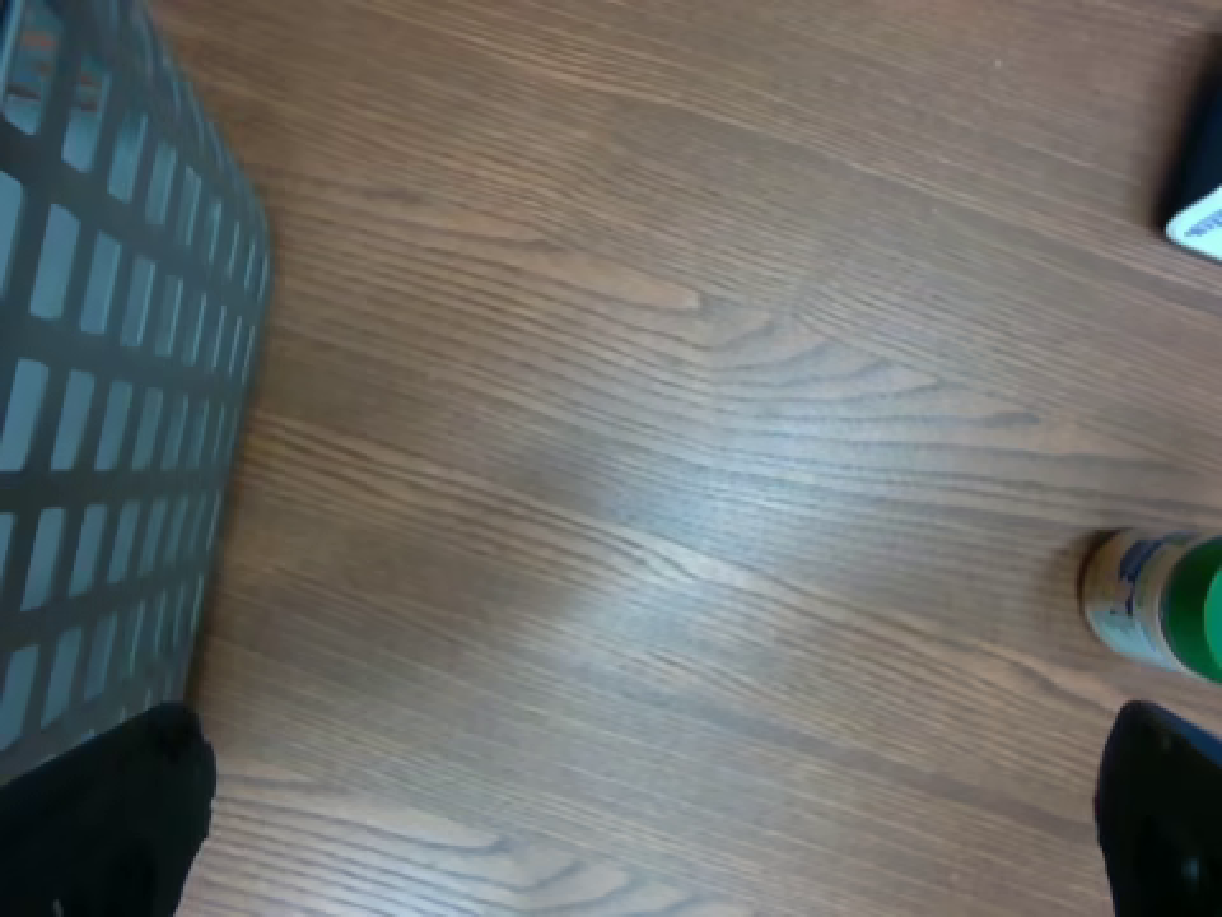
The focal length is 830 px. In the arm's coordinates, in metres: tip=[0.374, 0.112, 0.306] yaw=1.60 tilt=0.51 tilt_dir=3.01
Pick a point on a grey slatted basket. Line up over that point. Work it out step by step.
Grey slatted basket: pixel (36, 240)
Going straight down, the gripper lands at: (555, 559)
Gap right in the picture ≈ -0.114 m
Gap up in the picture ≈ 0.082 m
Picture right, in the arm's axes = (cos(yaw), sin(yaw)) = (cos(1.60), sin(1.60)) = (-0.029, 1.000)
Picture up, in the arm's axes = (-sin(yaw), cos(yaw)) = (-1.000, -0.029)
Move = gap right × picture right + gap up × picture up = -0.114 × (-0.029, 1.000) + 0.082 × (-1.000, -0.029) = (-0.079, -0.116) m
Target = tip + move = (0.374, 0.112) + (-0.079, -0.116) = (0.295, -0.004) m
Length of the move = √((-0.079)² + (-0.116)²) = 0.140 m
Already lined up (within 0.02 m)? 0.140 ≥ 0.02, so no
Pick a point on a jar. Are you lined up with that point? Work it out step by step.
Jar: pixel (1218, 607)
Going straight down, the gripper lands at: (555, 559)
Gap right in the picture ≈ 0.275 m
Gap up in the picture ≈ -0.015 m
Picture right, in the arm's axes = (cos(yaw), sin(yaw)) = (cos(1.60), sin(1.60)) = (-0.029, 1.000)
Picture up, in the arm's axes = (-sin(yaw), cos(yaw)) = (-1.000, -0.029)
Move = gap right × picture right + gap up × picture up = 0.275 × (-0.029, 1.000) + (-0.015) × (-1.000, -0.029) = (0.007, 0.275) m
Target = tip + move = (0.374, 0.112) + (0.007, 0.275) = (0.381, 0.387) m
Length of the move = √(0.007² + 0.275²) = 0.275 m
Lined up (within 0.02 m)? 0.275 ≥ 0.02, so no
